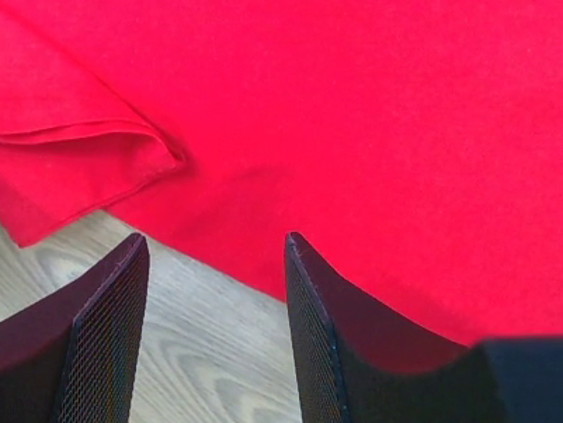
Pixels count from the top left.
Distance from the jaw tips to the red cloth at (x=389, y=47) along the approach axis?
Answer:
Roughly 10.7 centimeters ahead of the tips.
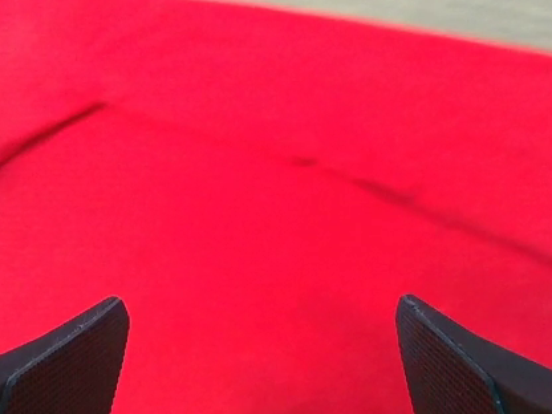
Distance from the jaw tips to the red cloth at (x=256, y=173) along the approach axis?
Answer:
Roughly 16.5 centimeters ahead of the tips.
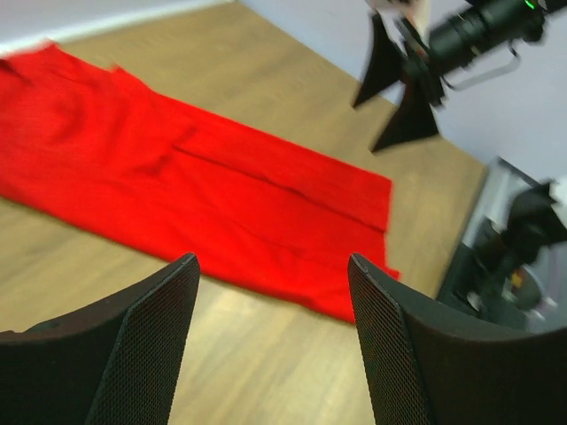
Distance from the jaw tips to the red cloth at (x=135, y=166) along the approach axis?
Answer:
Roughly 25.9 centimeters ahead of the tips.
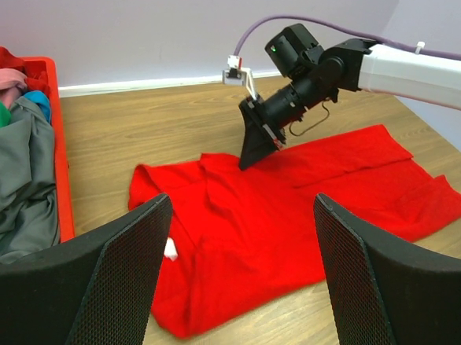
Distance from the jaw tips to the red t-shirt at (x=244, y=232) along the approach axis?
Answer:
Roughly 13.6 centimeters ahead of the tips.
